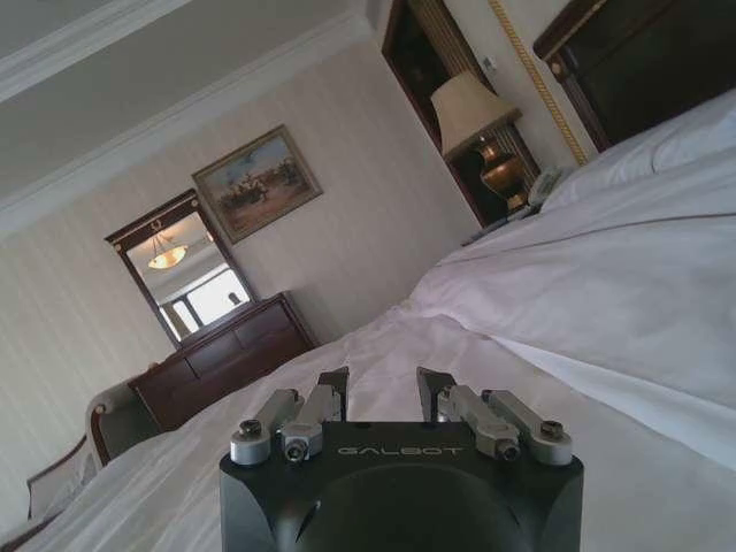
extra camera distance the surface at (135,294) compared to the surface at (175,46) (m) ... 0.61
front-most of the surface at (242,169), the surface at (447,53) ... surface at (447,53)
the surface at (267,68)–the surface at (175,46) distance (m) ... 0.82
camera range to the surface at (281,139) (m) ... 3.43
the surface at (679,82) distance from the surface at (242,169) (m) ... 2.79
range to the surface at (267,68) (m) ... 3.42
distance between the surface at (135,294) and the surface at (447,53) (m) ... 2.71
camera-to-surface at (679,82) distance (m) ... 1.34
